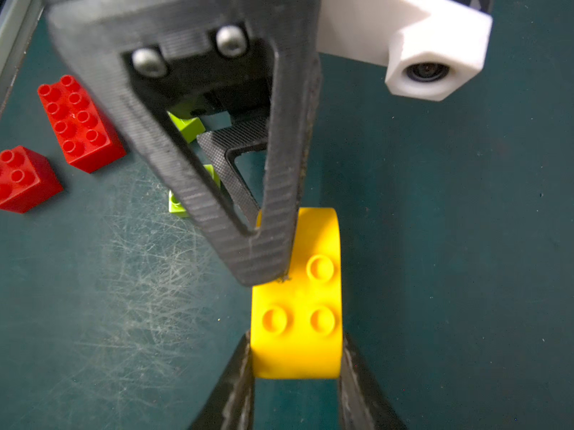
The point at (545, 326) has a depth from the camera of 19 centimeters.
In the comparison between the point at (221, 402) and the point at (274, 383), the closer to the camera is the point at (221, 402).
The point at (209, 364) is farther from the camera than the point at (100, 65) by 11 centimeters.
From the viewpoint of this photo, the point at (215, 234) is 8 centimeters away.
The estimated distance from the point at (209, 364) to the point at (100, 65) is 18 centimeters.
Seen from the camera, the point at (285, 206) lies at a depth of 7 centimeters.
